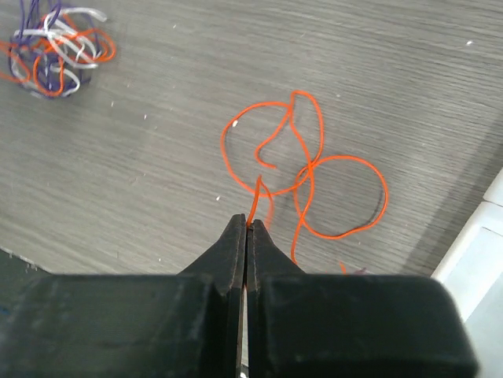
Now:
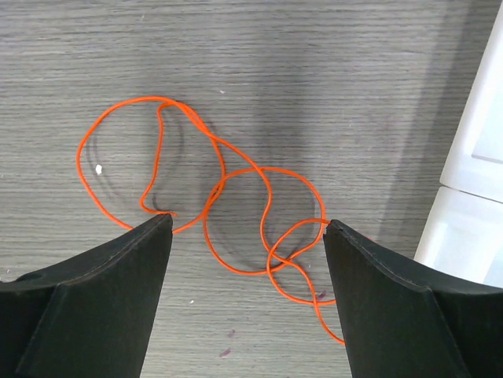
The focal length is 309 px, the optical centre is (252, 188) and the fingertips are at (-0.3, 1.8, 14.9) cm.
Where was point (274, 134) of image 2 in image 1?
[365, 134]
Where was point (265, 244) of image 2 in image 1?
[331, 214]
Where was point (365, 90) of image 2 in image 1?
[441, 123]
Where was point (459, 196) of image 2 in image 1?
[495, 207]
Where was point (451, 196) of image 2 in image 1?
[489, 207]
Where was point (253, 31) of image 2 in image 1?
[373, 62]
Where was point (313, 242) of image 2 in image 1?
[369, 225]
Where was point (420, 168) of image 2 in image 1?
[470, 193]
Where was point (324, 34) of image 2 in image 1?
[423, 76]
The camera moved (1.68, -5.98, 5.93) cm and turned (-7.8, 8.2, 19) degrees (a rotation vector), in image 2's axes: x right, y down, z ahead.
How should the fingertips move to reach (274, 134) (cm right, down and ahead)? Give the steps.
Same point in image 1: (365, 134)
Lens distortion: small
Without the rotation = (365, 134) rotated by (7.8, -8.2, -19) degrees = (291, 66)
Disparity in y = 66 − 134 = -68 px
Pixels from centre = 66 − 188 = -122 px
Depth = (focal length × move down − pixels from centre × move ahead) ÷ disparity = (309 × (-5.98) − (-122) × 5.93) ÷ (-68) = (-1847.82 − (-723.46)) ÷ (-68) = -1124.36 ÷ (-68) = 16.5 cm
Right of the camera = (x − centre x) × depth ÷ focal length = (274 − 252) × 16.5 ÷ 309 = 1.2 cm
Down from the camera = (y − centre y) × depth ÷ focal length = (134 − 188) × 16.5 ÷ 309 = -2.9 cm
Offset = (right, down, depth) − fingertips = (1.2, -2.9, 16.5) − (-0.3, 1.8, 14.9) = (1.5, -4.7, 1.6) cm
If I closed now, would that point be between the fingertips? no
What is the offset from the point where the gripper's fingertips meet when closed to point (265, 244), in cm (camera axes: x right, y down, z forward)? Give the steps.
Same point in image 1: (331, 214)
Lens distortion: small
Without the rotation = (331, 214) rotated by (7.8, -8.2, -19) degrees = (283, 153)
Disparity in y = 153 − 244 = -91 px
Pixels from centre = 153 − 188 = -35 px
Depth = (focal length × move down − pixels from centre × move ahead) ÷ disparity = (309 × (-5.98) − (-35) × 5.93) ÷ (-91) = (-1847.82 − (-207.55)) ÷ (-91) = -1640.27 ÷ (-91) = 18.0 cm
Right of the camera = (x − centre x) × depth ÷ focal length = (265 − 252) × 18.0 ÷ 309 = 0.8 cm
Down from the camera = (y − centre y) × depth ÷ focal length = (244 − 188) × 18.0 ÷ 309 = 3.3 cm
Offset = (right, down, depth) − fingertips = (0.8, 3.3, 18.0) − (-0.3, 1.8, 14.9) = (1.1, 1.5, 3.1) cm
If I closed now, would that point be between the fingertips? no
